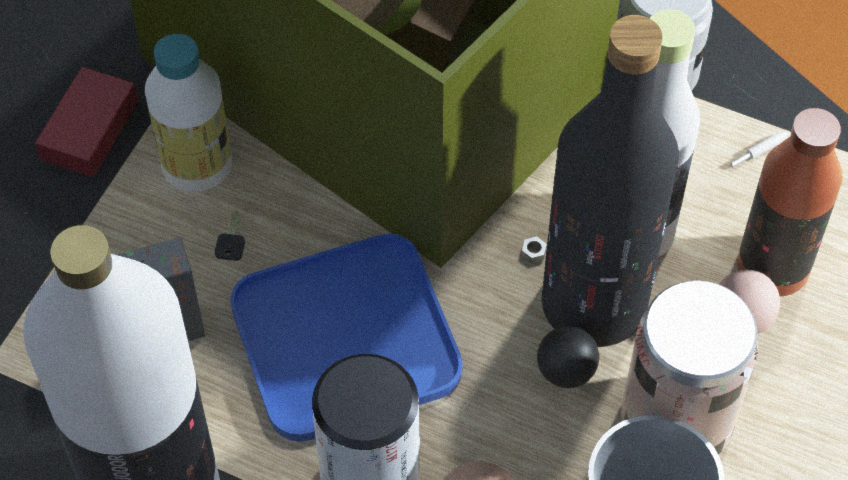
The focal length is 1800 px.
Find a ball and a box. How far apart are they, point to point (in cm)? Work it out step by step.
Ball: pixel (568, 357), depth ≈ 121.3 cm
Box: pixel (87, 121), depth ≈ 134.0 cm
Difference in the image plane ≈ 38.6 cm
Depth difference = 134.0 - 121.3 = 12.7 cm
Straight-line distance = √(difference in the image plane² + depth difference²) = √(38.6² + 12.7²) = 40.6 cm
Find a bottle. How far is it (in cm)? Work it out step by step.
Position in the image: (117, 366)
Edge pixels: (38, 378), (187, 343)
Size in pixels = √((187 - 38)² + (378 - 343)²) = 153 px
True size ≈ 8.4 cm
Distance = focal length · true size / size in pixels = 1800 · 8.4 / 153 = 98.8 cm
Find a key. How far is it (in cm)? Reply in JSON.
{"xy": [230, 242], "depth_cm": 130.5}
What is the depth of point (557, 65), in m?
1.255
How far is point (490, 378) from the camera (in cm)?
125.0
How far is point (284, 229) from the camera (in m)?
1.315
